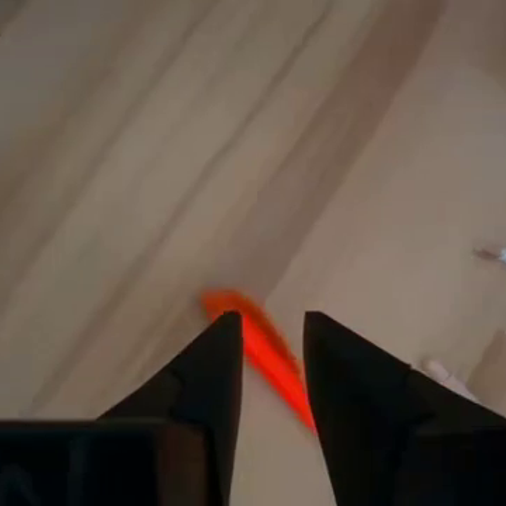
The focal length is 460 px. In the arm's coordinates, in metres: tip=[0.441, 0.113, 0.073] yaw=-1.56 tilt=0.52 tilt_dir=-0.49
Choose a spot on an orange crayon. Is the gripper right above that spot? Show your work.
Orange crayon: pixel (269, 361)
Where the gripper would land: (212, 323)
Offset right in the picture ≈ 0.023 m
Offset up in the picture ≈ -0.016 m
Picture right, in the arm's axes = (cos(yaw), sin(yaw)) = (cos(-1.56), sin(-1.56)) = (0.011, -1.000)
Picture up, in the arm's axes = (-sin(yaw), cos(yaw)) = (1.000, 0.011)
Move = offset right * picture right + offset up * picture up = 0.023 * (0.011, -1.000) + (-0.016) * (1.000, 0.011) = (-0.016, -0.023) m
New position = tip + move = (0.441, 0.113) + (-0.016, -0.023) = (0.425, 0.090) m
Distance to move = sqrt((-0.016)^2 + (-0.023)^2) = 0.028 m
Lined up (within 0.02 m)? 0.028 >= 0.02, so no
